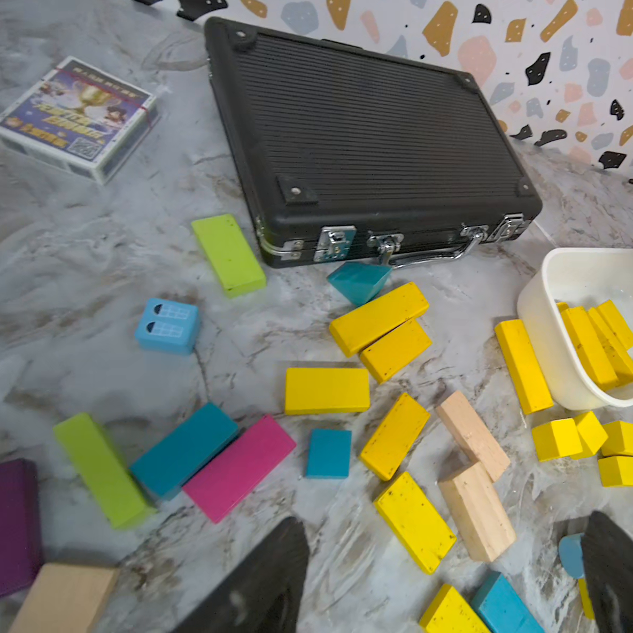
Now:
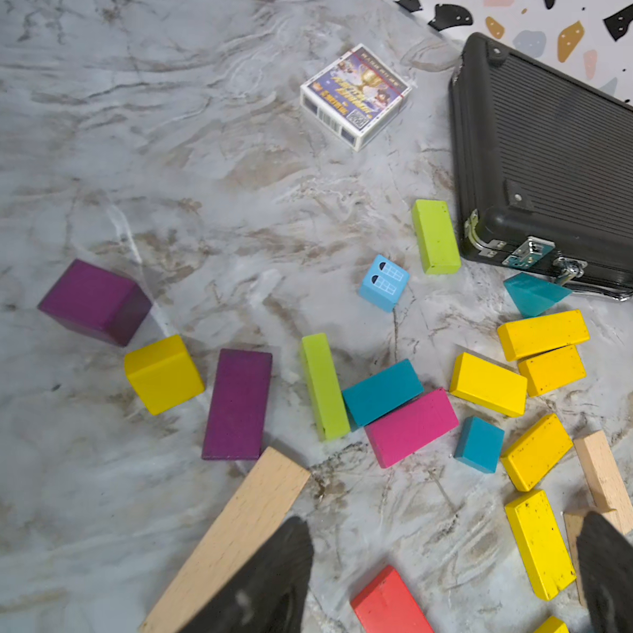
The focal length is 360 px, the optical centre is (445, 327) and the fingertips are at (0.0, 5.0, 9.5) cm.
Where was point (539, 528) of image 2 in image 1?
[408, 510]
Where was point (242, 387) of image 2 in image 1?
out of view
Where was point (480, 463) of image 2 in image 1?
[330, 473]
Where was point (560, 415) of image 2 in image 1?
[415, 390]
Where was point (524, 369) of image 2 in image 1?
[364, 359]
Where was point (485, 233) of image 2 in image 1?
[273, 238]
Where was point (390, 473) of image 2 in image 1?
[229, 524]
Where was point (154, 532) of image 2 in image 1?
out of view
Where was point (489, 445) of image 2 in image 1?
[337, 451]
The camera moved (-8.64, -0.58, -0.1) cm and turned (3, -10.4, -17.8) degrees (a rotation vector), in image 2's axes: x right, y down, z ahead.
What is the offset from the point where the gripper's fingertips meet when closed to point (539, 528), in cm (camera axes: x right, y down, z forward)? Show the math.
Match in image 1: (408, 510)
Lens distortion: small
With the camera's turn undone = (408, 510) rotated by (-3, 10.4, 17.8) degrees = (415, 520)
Parallax in x = 415 - 539 = -124 px
Pixels from centre = 415 - 445 = -30 px
Depth = (focal length × move right - pixels from centre × move ahead) / parallax = (360 × (-8.64) - (-30) × (-0.1)) / (-124) = (-3110.4 - 3) / (-124) = -3113.4 / (-124) = 25.1 cm
Right of the camera ≈ 6.5 cm
Down from the camera ≈ 13.1 cm
Offset = (right, down, depth) - fingertips = (6.5, 13.1, 25.1) - (0.0, 5.0, 9.5) = (6.5, 8.1, 15.6) cm
Between the fingers? no
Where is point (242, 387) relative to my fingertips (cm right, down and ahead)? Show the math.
Match in image 1: out of view, so can't triangulate
Estimated depth ≈ 21.2 cm
Right of the camera ≈ -11.9 cm
Down from the camera ≈ 3.3 cm
Offset = (right, down, depth) - fingertips = (-11.9, 3.3, 21.2) - (0.0, 5.0, 9.5) = (-11.9, -1.7, 11.7) cm
Between the fingers? no
